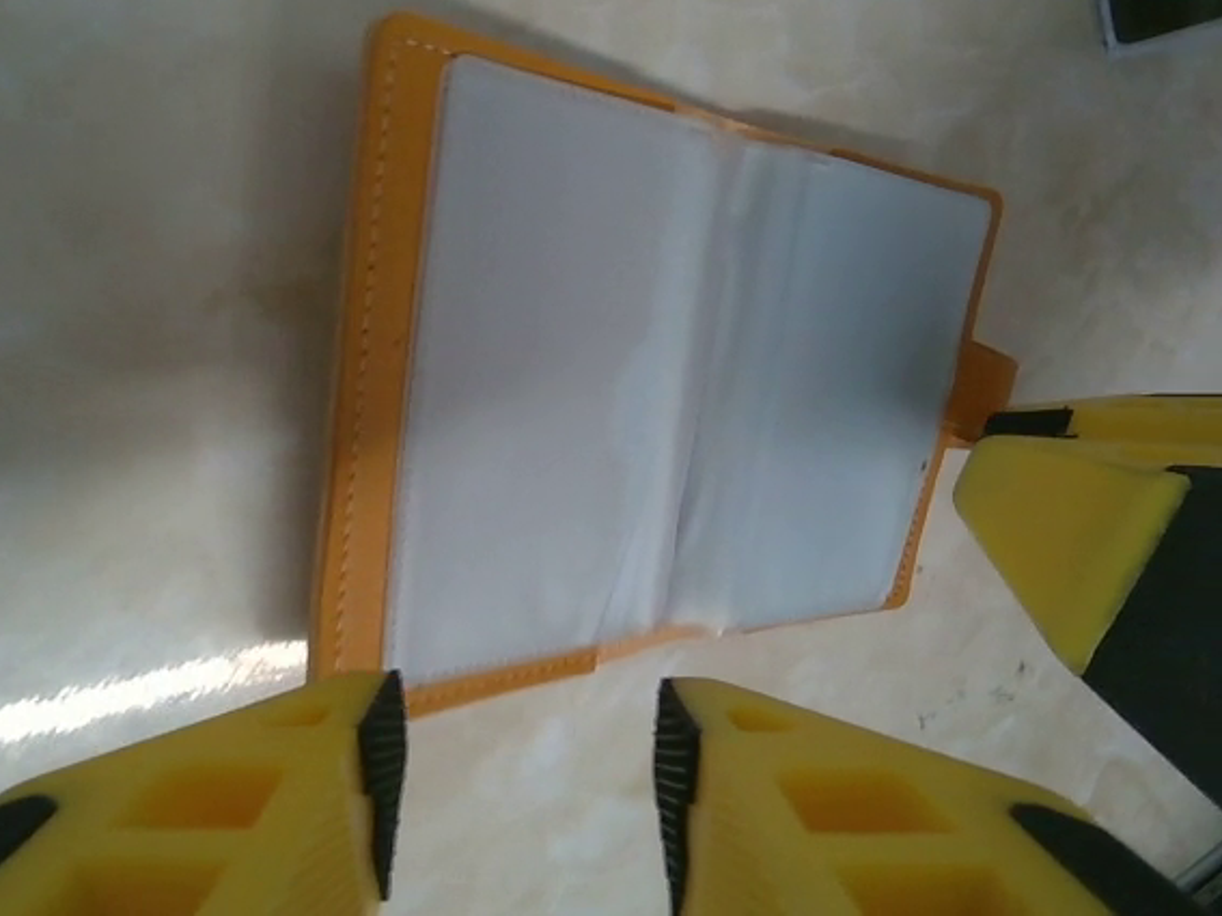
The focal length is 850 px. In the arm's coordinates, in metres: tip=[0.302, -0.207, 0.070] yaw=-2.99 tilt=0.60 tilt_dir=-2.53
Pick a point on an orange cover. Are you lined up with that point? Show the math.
Orange cover: pixel (412, 48)
Going straight down, the gripper lands at: (389, 585)
Error right in the image ≈ 0.005 m
Error up in the image ≈ 0.076 m
Image right, in the arm's axes = (cos(yaw), sin(yaw)) = (cos(-2.99), sin(-2.99)) = (-0.989, -0.151)
Image up, in the arm's axes = (-sin(yaw), cos(yaw)) = (0.151, -0.989)
Move = error right × image right + error up × image up = 0.005 × (-0.989, -0.151) + 0.076 × (0.151, -0.989) = (0.007, -0.076) m
Goal = tip + move = (0.302, -0.207) + (0.007, -0.076) = (0.309, -0.283) m
Distance to move = √(0.007² + (-0.076)²) = 0.076 m
Lined up (within 0.02 m)? 0.076 ≥ 0.02, so no
